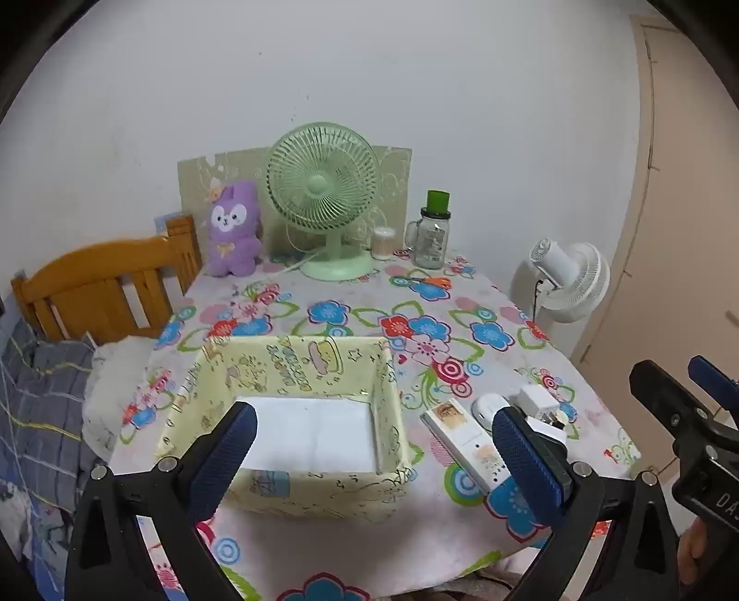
Please compare the point at column 508, row 450 and the point at column 187, row 271 and say which is nearer to the camera.
Answer:
point at column 508, row 450
What's the depth of the point at column 458, row 559 in this frame? [centimetres] Leave out the unit.
Answer:
18.3
Where along the depth axis is the point at column 452, row 534, counting from the camera? [centimetres] Leave out the unit.
Answer:
20.5
i need the depth for the point at column 561, row 349
[centimetres] Leave out the unit.
Answer:
125.3
Along the camera's optical axis, how much farther is the point at column 370, row 520 than the point at column 207, row 498? [centimetres] Leave out the unit.
Answer:
15.5
Find the distance between the point at column 370, row 520 and the point at column 458, row 559. [centimetres] Leave out the unit.
Answer:
9.3
